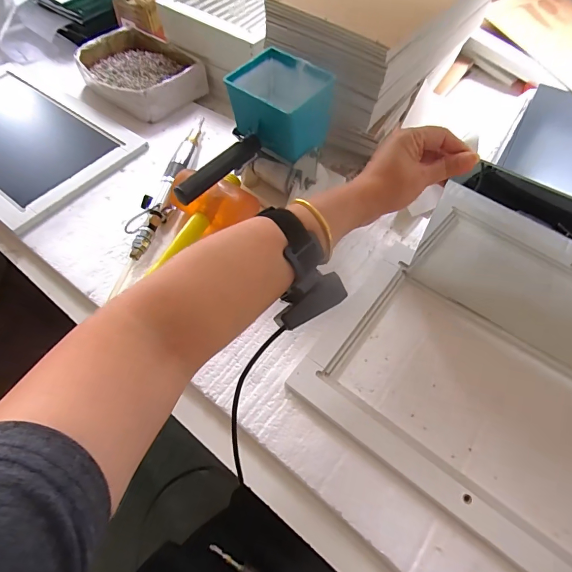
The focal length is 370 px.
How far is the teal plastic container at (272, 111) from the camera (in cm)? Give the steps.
Opposite edges: (224, 77), (328, 129)
Actual size ≈ 14.9 cm
Apparent size = sqrt((328 - 224)^2 + (129 - 77)^2) = 116 px
Distance = focal length * actual size / apparent size = 370 * 14.9 / 116 = 47.5 cm
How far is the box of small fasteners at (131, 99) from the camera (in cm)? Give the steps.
Opposite edges: (87, 42), (191, 102)
Actual size ≈ 23.2 cm
Apparent size = sqrt((191 - 87)^2 + (102 - 42)^2) = 120 px
Distance = focal length * actual size / apparent size = 370 * 23.2 / 120 = 71.5 cm
